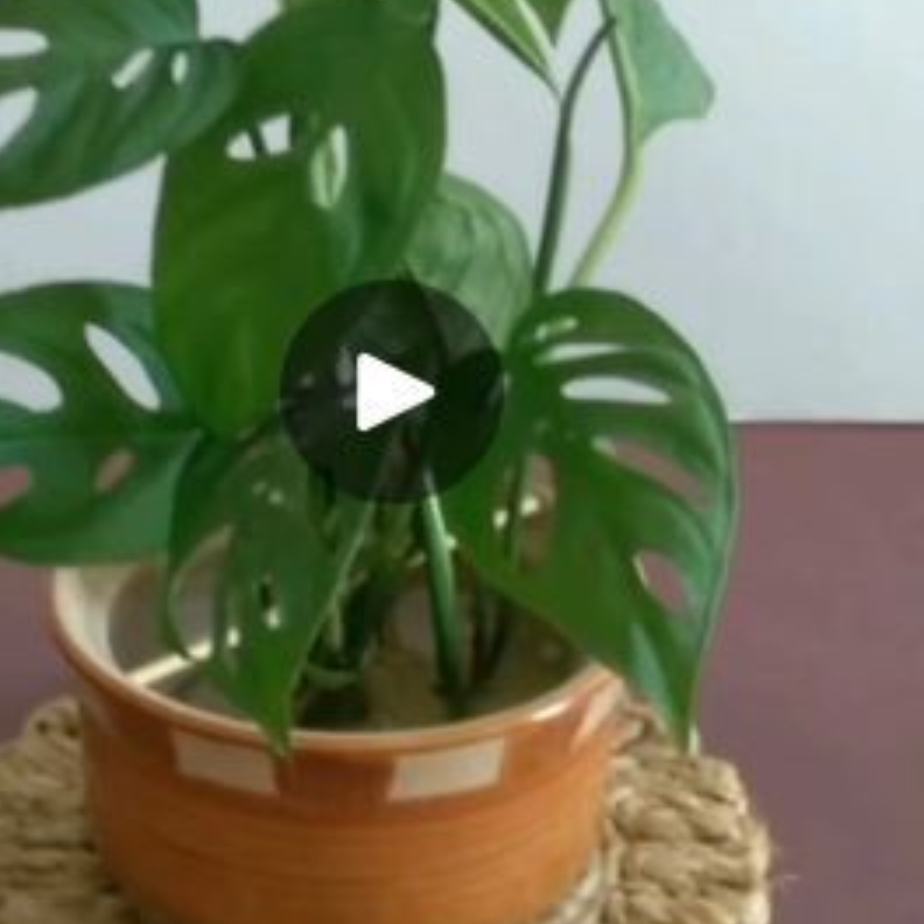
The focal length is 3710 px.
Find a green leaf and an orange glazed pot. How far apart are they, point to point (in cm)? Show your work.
Green leaf: at (610, 491), depth: about 90.9 cm
Orange glazed pot: at (334, 813), depth: about 95.4 cm
Difference across the image: about 10.8 cm
Depth difference = 95.4 - 90.9 = 4.5 cm
Distance = sqrt(difference across the image^2 + depth difference^2) = sqrt(10.8^2 + 4.5^2) = 11.7 cm
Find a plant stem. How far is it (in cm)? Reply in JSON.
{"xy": [554, 246], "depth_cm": 96.4}
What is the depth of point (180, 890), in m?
0.984
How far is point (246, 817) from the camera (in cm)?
96.0
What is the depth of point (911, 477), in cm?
126.6
